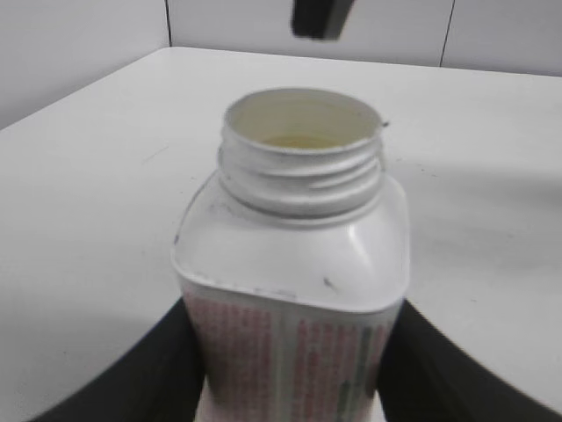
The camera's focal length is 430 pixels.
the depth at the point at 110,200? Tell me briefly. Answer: Seen from the camera, the point at 110,200 lies at a depth of 292 mm.
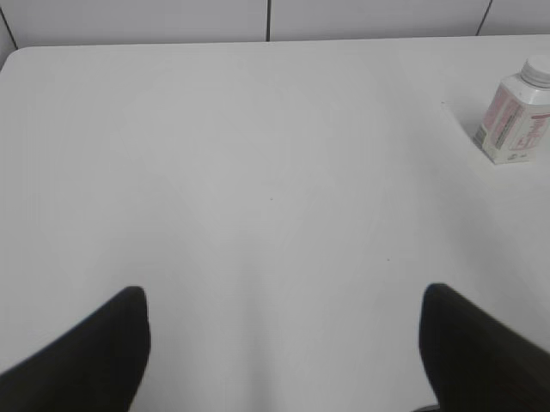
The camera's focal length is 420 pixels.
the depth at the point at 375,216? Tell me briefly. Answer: Seen from the camera, the point at 375,216 lies at a depth of 466 mm.
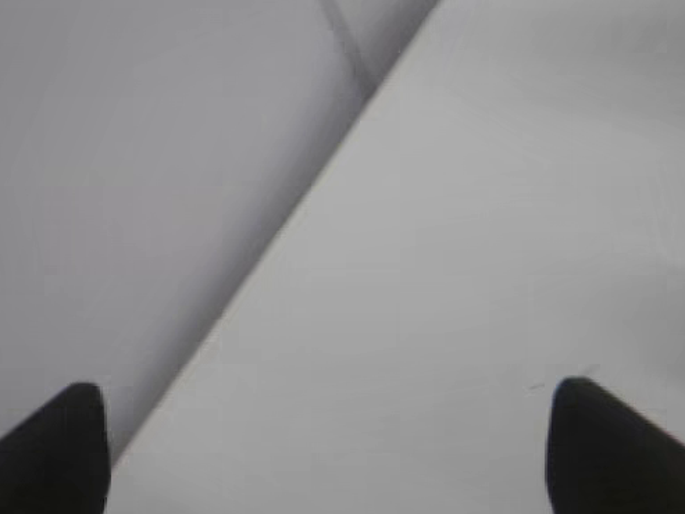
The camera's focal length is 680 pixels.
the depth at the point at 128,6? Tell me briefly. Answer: Seen from the camera, the point at 128,6 lies at a depth of 334 mm.
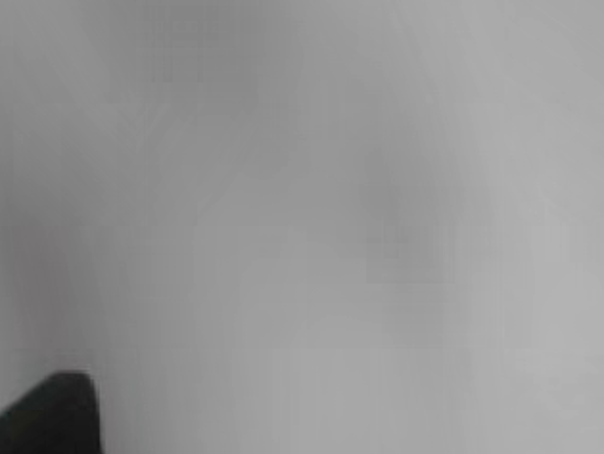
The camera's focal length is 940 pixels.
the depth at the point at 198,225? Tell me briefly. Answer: Seen from the camera, the point at 198,225 lies at a depth of 343 mm.
